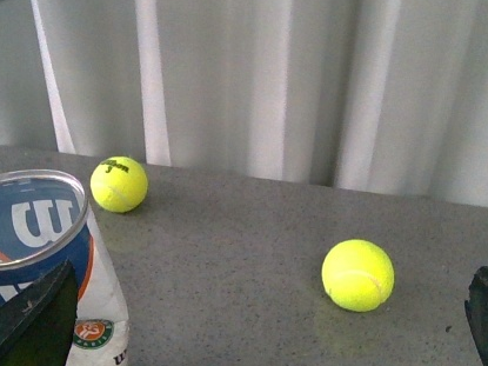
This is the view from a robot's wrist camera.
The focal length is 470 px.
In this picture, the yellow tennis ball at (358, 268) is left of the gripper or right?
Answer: Right.
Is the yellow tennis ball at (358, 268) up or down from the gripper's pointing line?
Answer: Down.
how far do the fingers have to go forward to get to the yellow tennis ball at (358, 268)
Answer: Approximately 25.2 centimetres.
